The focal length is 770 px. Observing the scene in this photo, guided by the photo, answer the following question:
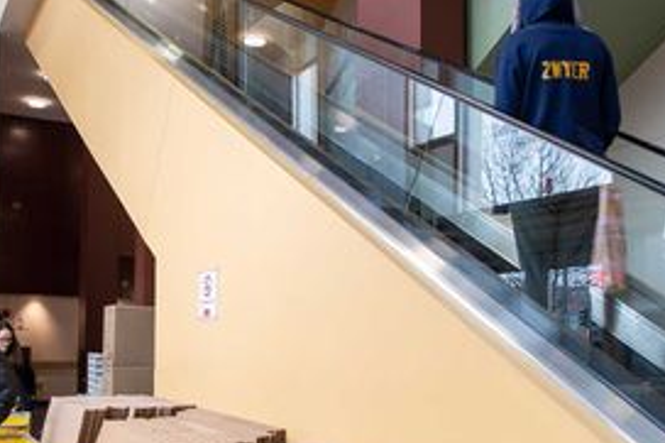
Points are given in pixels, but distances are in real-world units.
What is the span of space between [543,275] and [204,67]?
3.71 m

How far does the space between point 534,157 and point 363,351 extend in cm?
94

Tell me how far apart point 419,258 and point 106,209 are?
13800 mm

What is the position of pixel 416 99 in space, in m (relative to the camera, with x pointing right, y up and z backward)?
(0.39, 0.55, -3.71)

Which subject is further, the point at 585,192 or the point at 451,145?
the point at 451,145

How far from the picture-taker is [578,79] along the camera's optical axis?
124 inches

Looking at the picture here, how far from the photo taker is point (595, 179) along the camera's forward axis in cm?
255

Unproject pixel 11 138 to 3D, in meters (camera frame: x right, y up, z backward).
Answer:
(-6.87, 1.70, -16.60)

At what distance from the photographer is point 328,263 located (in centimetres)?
319

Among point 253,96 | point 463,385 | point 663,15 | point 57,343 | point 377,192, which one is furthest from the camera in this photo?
point 57,343

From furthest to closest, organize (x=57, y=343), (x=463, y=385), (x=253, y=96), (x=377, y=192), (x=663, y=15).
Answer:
(x=57, y=343) → (x=663, y=15) → (x=253, y=96) → (x=377, y=192) → (x=463, y=385)

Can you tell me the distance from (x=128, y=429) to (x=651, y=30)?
4865mm

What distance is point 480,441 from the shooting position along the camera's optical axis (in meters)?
2.30

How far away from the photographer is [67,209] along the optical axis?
16507mm

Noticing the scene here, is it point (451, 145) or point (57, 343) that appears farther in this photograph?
point (57, 343)

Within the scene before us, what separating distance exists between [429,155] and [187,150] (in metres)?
1.91

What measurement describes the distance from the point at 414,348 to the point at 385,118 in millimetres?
1582

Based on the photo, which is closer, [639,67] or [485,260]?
[485,260]

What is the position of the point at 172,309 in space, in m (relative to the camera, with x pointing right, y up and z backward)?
(-1.02, -0.57, -4.81)

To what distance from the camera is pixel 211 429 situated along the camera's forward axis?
3.41 meters

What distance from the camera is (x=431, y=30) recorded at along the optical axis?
613 centimetres

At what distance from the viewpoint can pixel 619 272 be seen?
8.16 feet

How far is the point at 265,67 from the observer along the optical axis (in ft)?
16.8
